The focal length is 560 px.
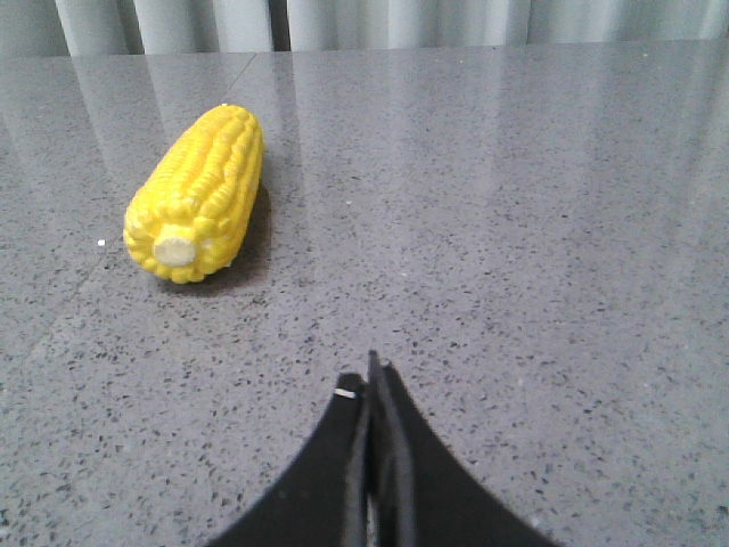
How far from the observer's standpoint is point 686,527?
0.15 m

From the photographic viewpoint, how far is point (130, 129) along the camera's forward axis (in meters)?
0.44

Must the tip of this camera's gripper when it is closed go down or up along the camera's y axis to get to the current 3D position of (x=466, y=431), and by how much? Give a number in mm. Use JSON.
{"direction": "down", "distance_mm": 23}

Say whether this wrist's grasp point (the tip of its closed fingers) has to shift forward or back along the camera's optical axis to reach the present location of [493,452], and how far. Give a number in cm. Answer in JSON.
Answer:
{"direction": "forward", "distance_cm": 5.8}

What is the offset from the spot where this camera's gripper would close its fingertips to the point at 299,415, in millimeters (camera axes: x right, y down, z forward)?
(-24, 20, 74)

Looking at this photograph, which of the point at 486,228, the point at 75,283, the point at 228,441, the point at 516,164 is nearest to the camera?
the point at 228,441

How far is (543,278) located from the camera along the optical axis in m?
0.25

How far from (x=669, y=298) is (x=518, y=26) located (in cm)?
51.3

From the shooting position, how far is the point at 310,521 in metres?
0.07

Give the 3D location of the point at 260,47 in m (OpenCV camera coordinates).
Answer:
(-0.119, -0.252, 0.667)

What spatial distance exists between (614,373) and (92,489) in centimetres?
17.6

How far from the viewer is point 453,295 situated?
0.799ft

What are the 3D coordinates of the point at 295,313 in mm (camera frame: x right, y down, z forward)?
(-28, 23, 236)

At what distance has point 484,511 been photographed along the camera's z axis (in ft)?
0.22

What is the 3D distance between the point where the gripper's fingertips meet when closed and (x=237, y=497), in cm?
7.2

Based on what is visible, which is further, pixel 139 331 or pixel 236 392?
pixel 139 331

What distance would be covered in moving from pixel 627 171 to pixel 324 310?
22.2 centimetres

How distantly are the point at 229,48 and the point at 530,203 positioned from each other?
0.49 m

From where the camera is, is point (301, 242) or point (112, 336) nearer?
point (112, 336)

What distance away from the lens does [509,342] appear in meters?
0.22

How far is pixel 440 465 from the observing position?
0.08m

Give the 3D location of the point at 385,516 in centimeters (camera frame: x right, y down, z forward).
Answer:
(0.3, 3.6, 7.8)

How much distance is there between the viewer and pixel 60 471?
0.572 ft

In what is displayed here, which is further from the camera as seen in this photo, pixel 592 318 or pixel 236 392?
pixel 592 318

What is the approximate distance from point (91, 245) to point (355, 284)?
0.14 metres

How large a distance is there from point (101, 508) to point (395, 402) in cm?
11.4

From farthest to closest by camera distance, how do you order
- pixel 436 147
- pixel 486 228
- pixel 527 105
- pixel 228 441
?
pixel 527 105, pixel 436 147, pixel 486 228, pixel 228 441
